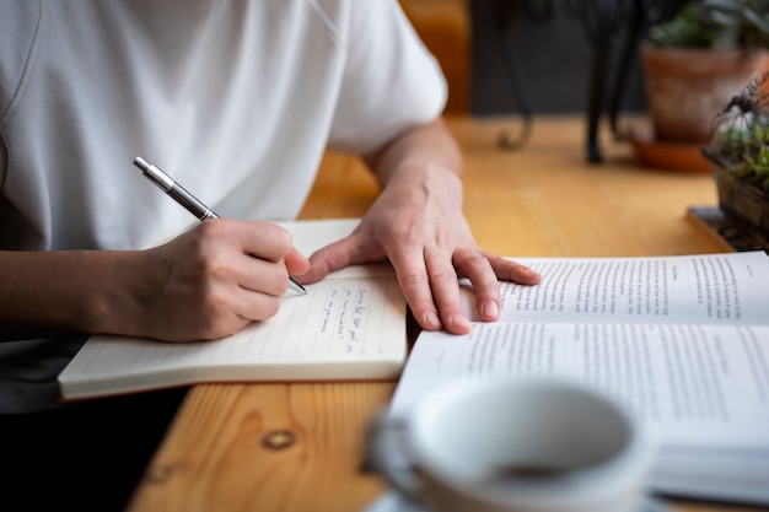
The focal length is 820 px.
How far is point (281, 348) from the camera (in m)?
0.58
